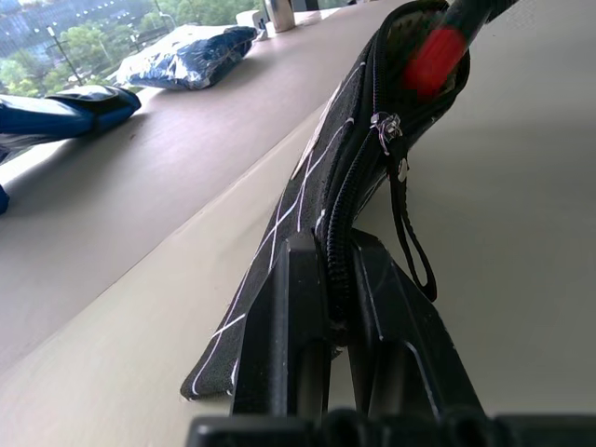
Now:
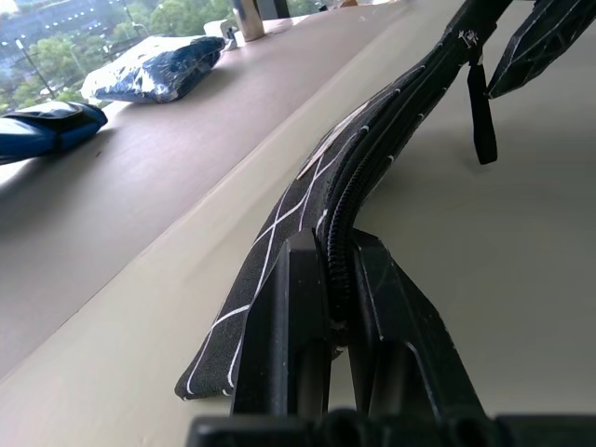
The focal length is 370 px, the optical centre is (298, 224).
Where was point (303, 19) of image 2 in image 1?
[333, 12]
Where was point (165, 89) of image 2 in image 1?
[198, 77]
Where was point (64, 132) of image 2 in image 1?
[101, 115]
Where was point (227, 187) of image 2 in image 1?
[260, 172]
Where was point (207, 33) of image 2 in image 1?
[239, 23]
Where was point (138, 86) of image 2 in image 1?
[171, 72]
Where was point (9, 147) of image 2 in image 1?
[51, 127]
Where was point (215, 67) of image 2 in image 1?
[246, 57]
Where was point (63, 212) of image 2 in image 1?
[100, 190]
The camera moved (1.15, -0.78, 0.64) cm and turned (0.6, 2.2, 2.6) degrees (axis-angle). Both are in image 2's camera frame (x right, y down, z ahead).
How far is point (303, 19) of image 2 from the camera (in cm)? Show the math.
Match in image 1: (333, 12)
Lens distortion: small
Corrected for the turn = (333, 12) rotated by (-0.6, -2.2, -2.6) degrees = (309, 17)
Shift in x = 309 - 303 = 6 px, too small to triangulate
Estimated depth ~ 63.4 cm
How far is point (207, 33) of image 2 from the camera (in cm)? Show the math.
Match in image 1: (239, 23)
Lens distortion: small
Corrected for the turn = (239, 23) rotated by (-0.6, -2.2, -2.6) degrees = (216, 30)
Shift in x = 216 - 207 = 9 px, too small to triangulate
Estimated depth ~ 51.5 cm
